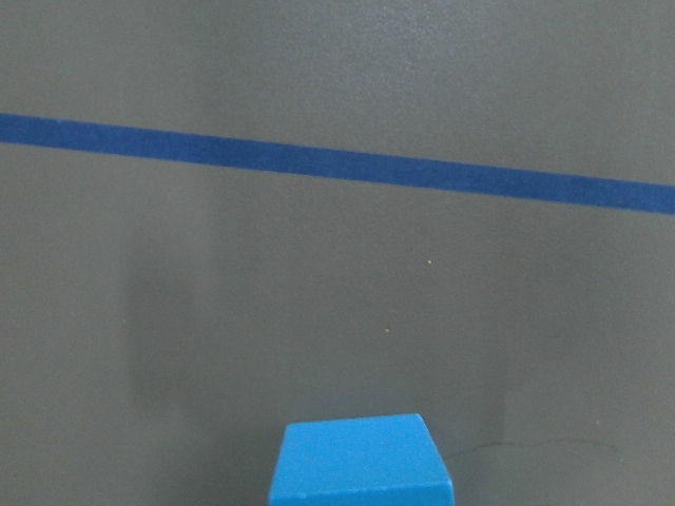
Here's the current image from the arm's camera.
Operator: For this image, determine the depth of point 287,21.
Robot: Somewhere near 17.3 cm.
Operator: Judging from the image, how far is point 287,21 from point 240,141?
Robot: Just about 4.6 cm.
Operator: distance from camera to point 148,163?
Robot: 17.4 cm.
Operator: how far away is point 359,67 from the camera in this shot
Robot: 17.3 cm, roughly.
